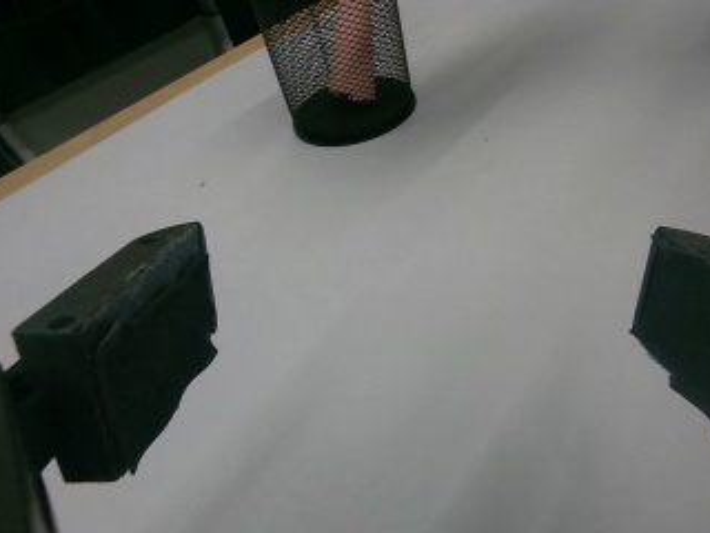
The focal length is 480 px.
From this vantage point, how far off is the spot at pixel 331,494?
5.8 inches

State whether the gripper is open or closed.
Open

Find the distance between the point at 356,52 and the spot at pixel 666,449.
9.5 inches

The point at 356,52 — depth?
10.7 inches

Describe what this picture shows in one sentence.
Two dark gripper fingers reach over a white tabletop, with a black mesh cup holding a pinkish object standing near the table's wood-coloured edge.

